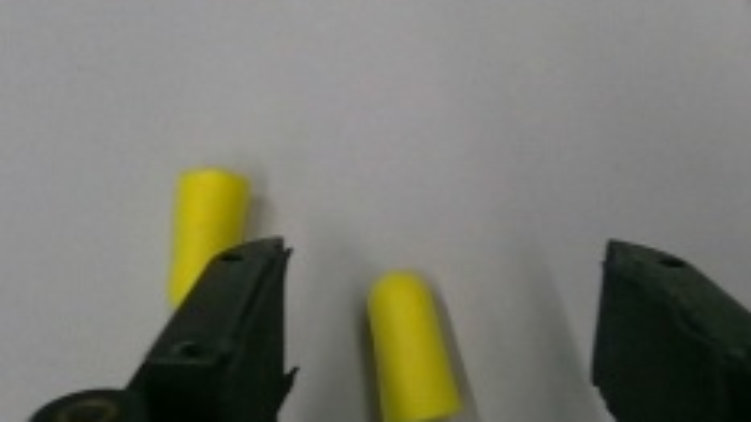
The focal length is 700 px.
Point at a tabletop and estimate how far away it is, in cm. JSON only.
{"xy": [95, 46], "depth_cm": 13.6}
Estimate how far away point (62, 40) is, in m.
0.137
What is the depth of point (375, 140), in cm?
12.8
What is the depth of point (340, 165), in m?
0.127
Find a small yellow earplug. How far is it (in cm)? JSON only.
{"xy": [410, 349], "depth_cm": 11.0}
